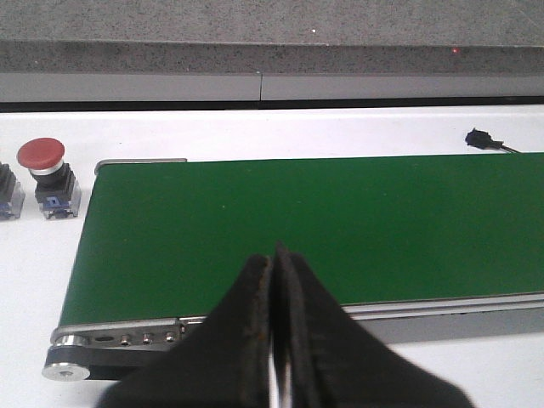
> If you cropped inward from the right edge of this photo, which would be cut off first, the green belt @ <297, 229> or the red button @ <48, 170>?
the green belt
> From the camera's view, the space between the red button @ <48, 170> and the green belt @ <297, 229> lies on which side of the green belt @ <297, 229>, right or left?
left
